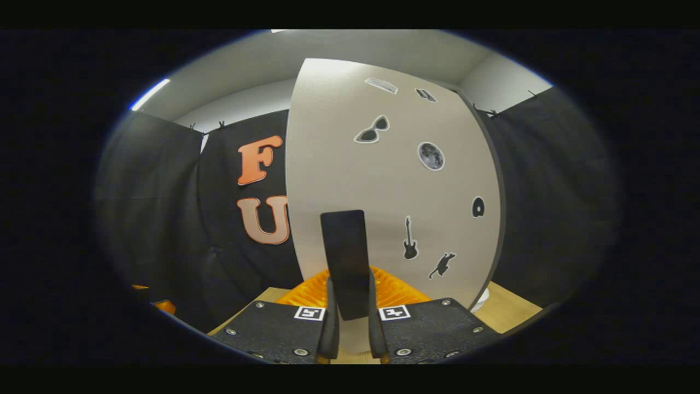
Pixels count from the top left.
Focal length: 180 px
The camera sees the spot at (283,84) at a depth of 153.9 centimeters.
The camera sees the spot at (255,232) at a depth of 82.4 centimeters.
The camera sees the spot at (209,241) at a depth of 71.7 centimeters.
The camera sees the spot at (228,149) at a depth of 82.8 centimeters.
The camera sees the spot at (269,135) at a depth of 86.3 centimeters.
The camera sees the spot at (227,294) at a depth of 67.6 centimeters.
